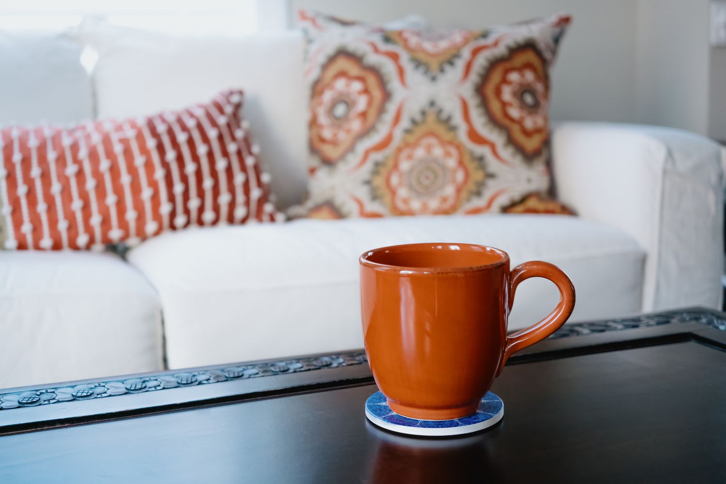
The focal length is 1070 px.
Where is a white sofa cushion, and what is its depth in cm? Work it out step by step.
Location: (324, 276)
Edges: (160, 294), (643, 254)
Apparent span = √((643 - 160)² + (294 - 254)²) = 485 px
Actual span ≈ 65.1 cm
Depth = focal length × actual span / apparent span = 1070 × 65.1 / 485 = 143.6 cm
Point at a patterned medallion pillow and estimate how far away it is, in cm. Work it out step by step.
Location: (425, 116)
Edges: (310, 131), (547, 103)
Apparent span = √((547 - 310)² + (131 - 103)²) = 239 px
Actual span ≈ 39.9 cm
Depth = focal length × actual span / apparent span = 1070 × 39.9 / 239 = 178.6 cm
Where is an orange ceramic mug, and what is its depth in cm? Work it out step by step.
Location: (446, 323)
Edges: (369, 360), (557, 267)
Apparent span = √((557 - 369)² + (360 - 267)²) = 210 px
Actual span ≈ 15.5 cm
Depth = focal length × actual span / apparent span = 1070 × 15.5 / 210 = 79.0 cm
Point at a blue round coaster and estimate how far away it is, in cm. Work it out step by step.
Location: (433, 427)
Edges: (365, 415), (500, 418)
Apparent span = √((500 - 365)² + (418 - 415)²) = 135 px
Actual span ≈ 10.1 cm
Depth = focal length × actual span / apparent span = 1070 × 10.1 / 135 = 80.1 cm
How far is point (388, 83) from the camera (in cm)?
178.3
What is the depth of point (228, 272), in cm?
139.7
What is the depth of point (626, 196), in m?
1.674
